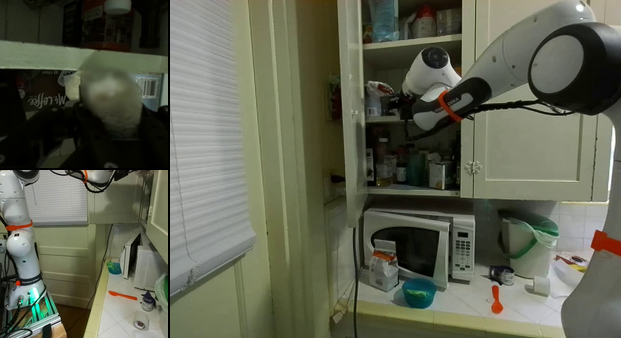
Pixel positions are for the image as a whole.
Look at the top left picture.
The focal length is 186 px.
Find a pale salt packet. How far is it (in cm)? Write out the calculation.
Location: (115, 104)
Opposite edges: (81, 101), (142, 103)
Span in pixels = √((142 - 81)² + (103 - 101)²) = 61 px
True span ≈ 4.0 cm
Depth = focal length × true span / span in pixels = 186 × 4.0 / 61 = 12.2 cm
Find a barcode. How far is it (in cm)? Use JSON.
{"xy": [149, 89], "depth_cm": 29.0}
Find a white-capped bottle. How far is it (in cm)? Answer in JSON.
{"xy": [118, 6], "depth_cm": 27.4}
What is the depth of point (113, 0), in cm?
27.3
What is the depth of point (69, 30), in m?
0.470
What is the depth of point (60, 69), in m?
0.169
